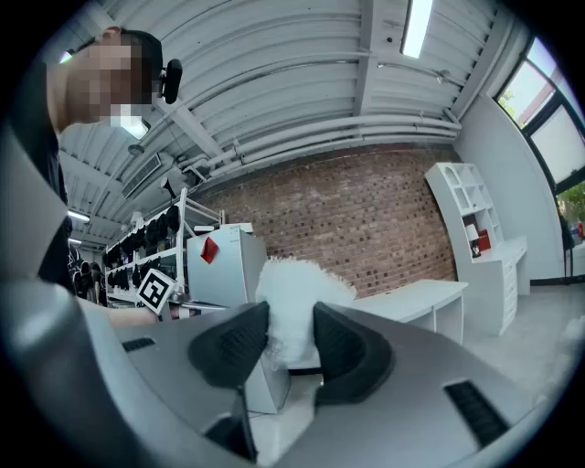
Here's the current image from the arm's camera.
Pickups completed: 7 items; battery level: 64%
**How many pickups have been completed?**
7 items

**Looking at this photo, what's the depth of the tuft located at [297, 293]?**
Roughly 11 centimeters

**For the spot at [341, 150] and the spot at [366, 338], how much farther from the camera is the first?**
Roughly 155 centimeters

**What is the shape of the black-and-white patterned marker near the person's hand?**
The marker is square.

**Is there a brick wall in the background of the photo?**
Yes, a brick wall is visible in the background.

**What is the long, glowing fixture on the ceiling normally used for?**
It is normally used for lighting the room.

